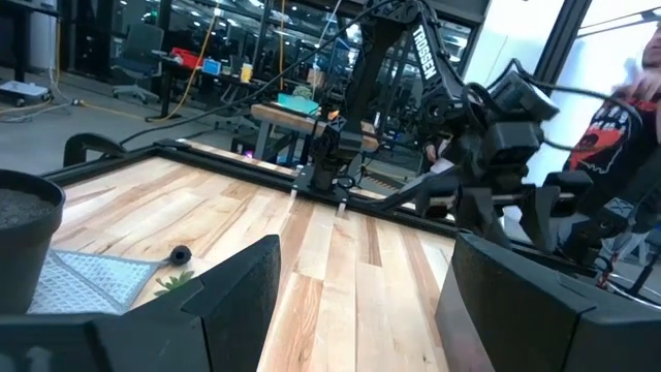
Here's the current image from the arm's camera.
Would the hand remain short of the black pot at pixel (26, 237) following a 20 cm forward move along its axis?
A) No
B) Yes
A
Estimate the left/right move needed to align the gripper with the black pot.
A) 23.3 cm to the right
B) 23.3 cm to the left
B
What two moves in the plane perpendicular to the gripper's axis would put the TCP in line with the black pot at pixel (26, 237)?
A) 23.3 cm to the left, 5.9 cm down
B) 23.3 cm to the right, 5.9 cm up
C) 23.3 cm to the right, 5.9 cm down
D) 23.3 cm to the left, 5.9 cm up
A
